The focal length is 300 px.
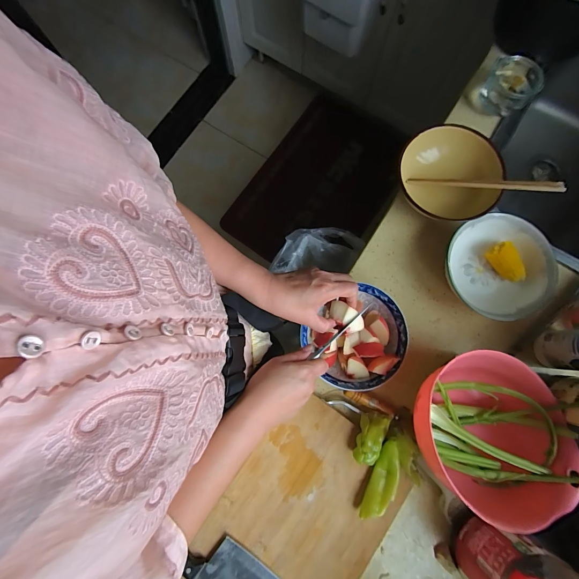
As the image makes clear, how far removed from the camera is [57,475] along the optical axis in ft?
0.50

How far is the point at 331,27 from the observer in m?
1.02

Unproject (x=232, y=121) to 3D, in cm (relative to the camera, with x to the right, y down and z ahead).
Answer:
(-28.3, -82.9, 150.4)

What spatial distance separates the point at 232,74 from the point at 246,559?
1790 mm

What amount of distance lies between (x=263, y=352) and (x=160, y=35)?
1.94 m

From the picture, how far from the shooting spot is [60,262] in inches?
6.51

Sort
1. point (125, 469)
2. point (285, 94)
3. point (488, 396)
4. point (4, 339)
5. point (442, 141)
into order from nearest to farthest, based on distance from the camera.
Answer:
point (4, 339) → point (125, 469) → point (488, 396) → point (442, 141) → point (285, 94)

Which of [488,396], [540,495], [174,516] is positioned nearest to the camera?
[174,516]

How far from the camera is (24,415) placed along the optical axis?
0.14 meters

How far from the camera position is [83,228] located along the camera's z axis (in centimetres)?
18.4

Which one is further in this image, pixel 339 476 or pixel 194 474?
pixel 339 476

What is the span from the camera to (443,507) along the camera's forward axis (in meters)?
0.47

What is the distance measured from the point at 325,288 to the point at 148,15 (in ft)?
6.63

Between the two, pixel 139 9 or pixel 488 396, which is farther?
pixel 139 9

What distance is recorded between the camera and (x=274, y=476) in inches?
19.11

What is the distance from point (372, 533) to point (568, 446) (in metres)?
0.30

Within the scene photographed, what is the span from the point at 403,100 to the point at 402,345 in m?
1.16

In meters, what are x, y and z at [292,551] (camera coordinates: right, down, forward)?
(0.005, 0.398, 0.462)

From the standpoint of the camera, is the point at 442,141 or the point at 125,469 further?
the point at 442,141

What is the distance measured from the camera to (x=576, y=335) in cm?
45.9

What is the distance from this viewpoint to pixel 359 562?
46.0 cm

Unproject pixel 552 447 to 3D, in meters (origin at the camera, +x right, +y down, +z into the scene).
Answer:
(0.361, 0.217, 0.417)

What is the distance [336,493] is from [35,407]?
470mm
